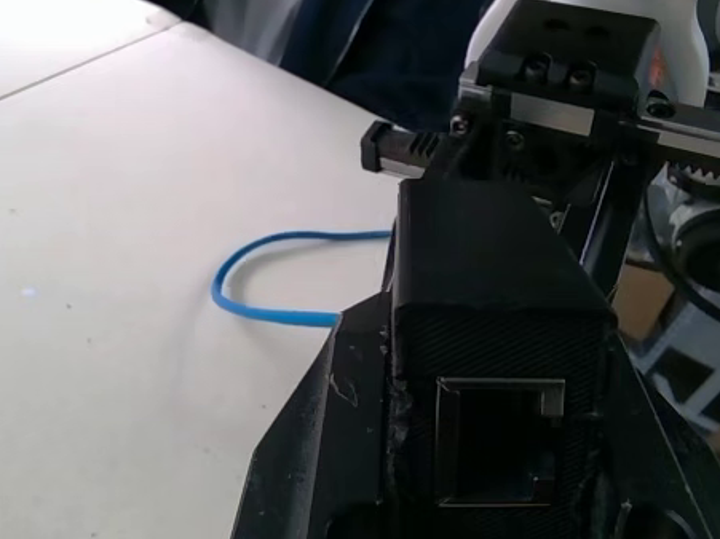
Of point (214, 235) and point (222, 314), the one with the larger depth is point (214, 235).
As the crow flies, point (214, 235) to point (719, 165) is 30.5 centimetres.
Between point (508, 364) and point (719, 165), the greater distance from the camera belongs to point (719, 165).
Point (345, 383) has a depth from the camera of 7.2 centimetres.
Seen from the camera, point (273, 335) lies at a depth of 33.8 centimetres.
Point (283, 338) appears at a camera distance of 33.9 centimetres.
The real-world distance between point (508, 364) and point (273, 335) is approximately 28.0 centimetres.
